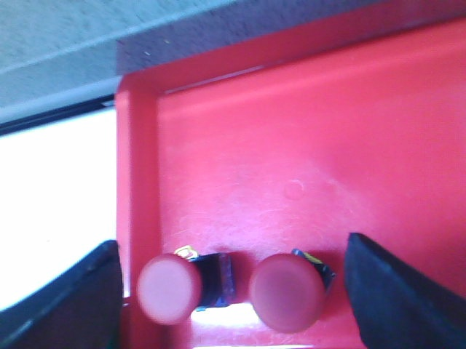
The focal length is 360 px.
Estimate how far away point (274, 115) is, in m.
0.286
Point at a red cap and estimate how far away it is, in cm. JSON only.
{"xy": [287, 291], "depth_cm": 17.7}
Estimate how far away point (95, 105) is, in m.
0.351
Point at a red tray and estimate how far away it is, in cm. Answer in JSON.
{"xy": [255, 165], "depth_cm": 28.1}
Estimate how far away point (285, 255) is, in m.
0.184
